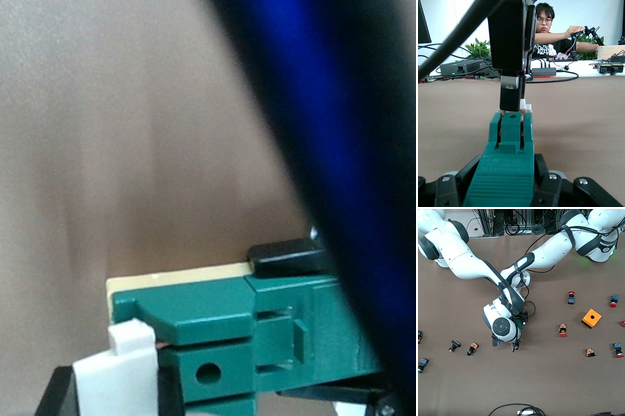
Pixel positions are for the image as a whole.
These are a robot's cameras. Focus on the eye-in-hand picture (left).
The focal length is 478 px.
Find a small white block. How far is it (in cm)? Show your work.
Position in the image: (117, 389)
Edges: (75, 378), (157, 378)
Apparent size = 157 - 75 = 82 px
Real size: about 2.6 cm
Distance = focal length * real size / apparent size = 478 * 2.6 / 82 = 15.2 cm
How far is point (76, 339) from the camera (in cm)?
19.9
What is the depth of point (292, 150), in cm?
18.9
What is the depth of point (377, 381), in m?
0.19
